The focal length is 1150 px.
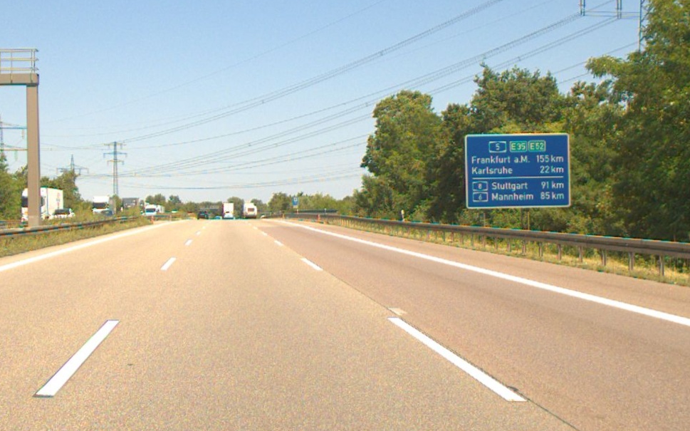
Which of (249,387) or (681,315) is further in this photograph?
(681,315)

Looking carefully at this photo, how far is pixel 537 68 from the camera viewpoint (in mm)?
64623

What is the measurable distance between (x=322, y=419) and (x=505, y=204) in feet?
140

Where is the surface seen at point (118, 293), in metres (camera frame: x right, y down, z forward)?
(-3.87, 1.27, 19.40)

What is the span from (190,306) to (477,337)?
208 inches

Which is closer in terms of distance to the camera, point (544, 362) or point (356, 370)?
point (356, 370)

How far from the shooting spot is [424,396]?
9.24m

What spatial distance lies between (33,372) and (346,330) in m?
5.02

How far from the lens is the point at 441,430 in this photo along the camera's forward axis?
7.94 metres

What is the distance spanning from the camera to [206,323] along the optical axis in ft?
48.4

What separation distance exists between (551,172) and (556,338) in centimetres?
3787

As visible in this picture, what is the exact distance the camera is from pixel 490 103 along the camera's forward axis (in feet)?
210

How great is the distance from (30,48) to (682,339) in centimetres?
4027

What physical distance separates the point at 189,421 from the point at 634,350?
6.05m

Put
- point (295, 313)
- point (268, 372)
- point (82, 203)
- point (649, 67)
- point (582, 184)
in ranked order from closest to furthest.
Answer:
point (268, 372) → point (295, 313) → point (649, 67) → point (582, 184) → point (82, 203)

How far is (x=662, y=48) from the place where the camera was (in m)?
35.4

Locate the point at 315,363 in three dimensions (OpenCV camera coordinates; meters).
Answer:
(-0.30, 1.36, 11.17)

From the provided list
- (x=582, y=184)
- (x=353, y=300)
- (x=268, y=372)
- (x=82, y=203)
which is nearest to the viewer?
(x=268, y=372)

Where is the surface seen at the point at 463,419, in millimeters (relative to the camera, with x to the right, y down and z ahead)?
(843, 1387, 8348)

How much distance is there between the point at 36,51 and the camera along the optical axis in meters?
49.7

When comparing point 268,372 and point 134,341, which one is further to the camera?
point 134,341

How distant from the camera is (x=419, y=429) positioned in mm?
8070

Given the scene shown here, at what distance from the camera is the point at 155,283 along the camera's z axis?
2165 centimetres
